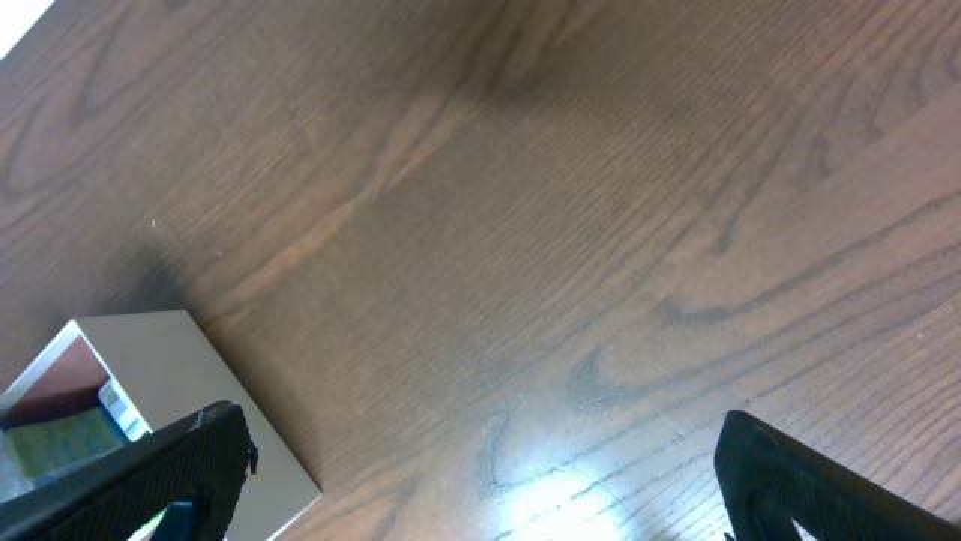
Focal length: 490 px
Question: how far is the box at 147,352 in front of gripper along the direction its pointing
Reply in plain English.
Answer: 20.8 cm in the pointing direction.

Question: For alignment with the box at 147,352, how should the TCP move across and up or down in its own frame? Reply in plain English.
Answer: Shift 23.0 cm left and 12.2 cm down.

